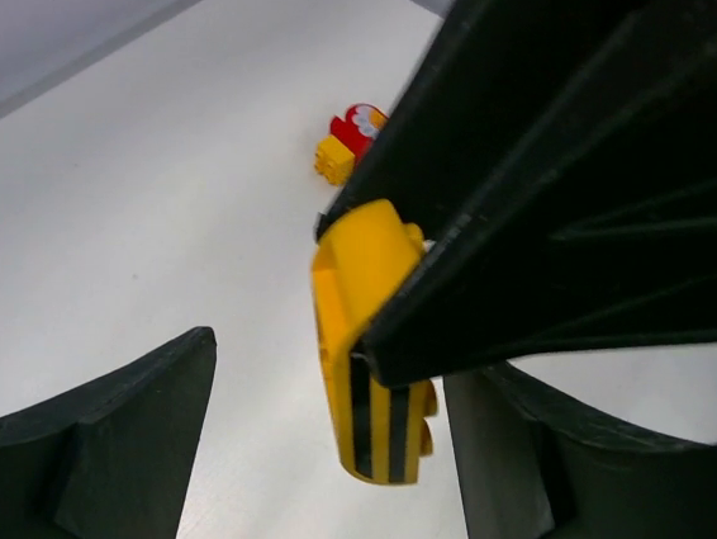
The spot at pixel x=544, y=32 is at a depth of 9.6 centimetres.
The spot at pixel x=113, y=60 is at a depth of 50.3 centimetres.
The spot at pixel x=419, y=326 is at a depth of 7.9 centimetres.
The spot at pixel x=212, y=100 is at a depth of 49.6 centimetres.
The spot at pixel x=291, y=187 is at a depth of 45.7 centimetres.
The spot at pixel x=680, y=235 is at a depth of 7.4 centimetres.
